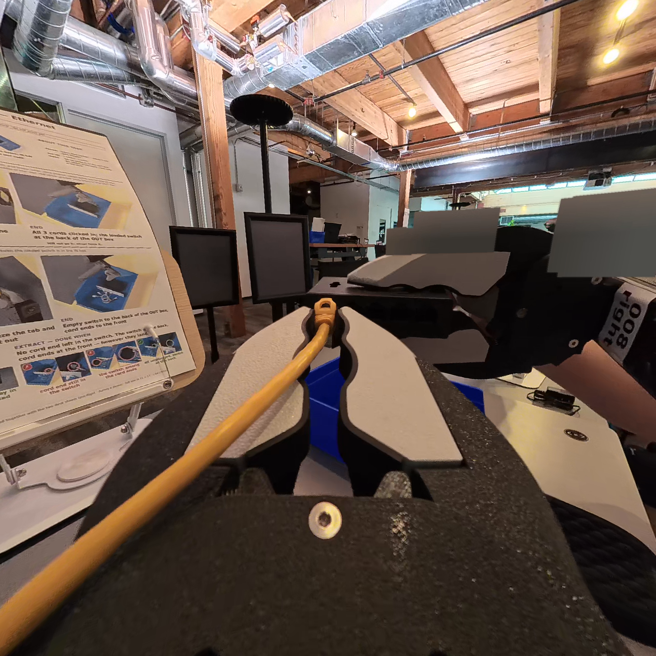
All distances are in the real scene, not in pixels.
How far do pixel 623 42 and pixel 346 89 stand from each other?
3408 millimetres

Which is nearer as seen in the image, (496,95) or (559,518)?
(559,518)

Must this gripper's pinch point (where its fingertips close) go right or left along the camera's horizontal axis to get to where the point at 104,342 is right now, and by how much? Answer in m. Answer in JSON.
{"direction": "left", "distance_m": 0.298}

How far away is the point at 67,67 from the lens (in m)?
2.39

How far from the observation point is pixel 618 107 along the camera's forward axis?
4.03 meters

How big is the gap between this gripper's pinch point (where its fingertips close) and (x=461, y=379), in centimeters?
74.6

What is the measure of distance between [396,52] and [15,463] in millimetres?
5257

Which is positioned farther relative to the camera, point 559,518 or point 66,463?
point 66,463

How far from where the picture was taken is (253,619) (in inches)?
1.53

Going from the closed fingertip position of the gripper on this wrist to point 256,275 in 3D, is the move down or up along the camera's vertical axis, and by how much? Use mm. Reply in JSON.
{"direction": "up", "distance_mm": 177}

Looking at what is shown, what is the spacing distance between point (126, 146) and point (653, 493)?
5.26 m

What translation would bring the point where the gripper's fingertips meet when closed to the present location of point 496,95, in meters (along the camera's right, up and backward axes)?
(2.754, 3.793, -4.349)

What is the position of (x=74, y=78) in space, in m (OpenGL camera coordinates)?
(-2.285, 2.251, -2.482)

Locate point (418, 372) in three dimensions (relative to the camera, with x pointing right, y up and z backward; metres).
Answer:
(0.029, -0.014, -0.089)

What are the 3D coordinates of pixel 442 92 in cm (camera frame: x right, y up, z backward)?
(168.4, 344.5, -403.0)

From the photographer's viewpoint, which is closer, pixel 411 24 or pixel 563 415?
pixel 563 415

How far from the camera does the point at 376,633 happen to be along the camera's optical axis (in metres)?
0.04

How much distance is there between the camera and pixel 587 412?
2.107 feet

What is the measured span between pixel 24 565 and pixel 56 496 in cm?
9.2

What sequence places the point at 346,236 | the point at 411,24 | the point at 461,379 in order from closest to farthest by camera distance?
the point at 461,379 < the point at 411,24 < the point at 346,236

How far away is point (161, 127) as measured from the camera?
3493 mm

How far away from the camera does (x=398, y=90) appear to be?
446.3cm

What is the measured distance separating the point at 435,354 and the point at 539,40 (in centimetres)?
470.6

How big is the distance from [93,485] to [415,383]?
1.697 feet

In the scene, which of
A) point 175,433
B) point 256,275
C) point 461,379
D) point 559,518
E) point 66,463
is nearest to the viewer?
point 175,433

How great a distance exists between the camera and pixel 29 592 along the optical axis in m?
0.04

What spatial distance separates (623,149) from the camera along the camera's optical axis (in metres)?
4.23
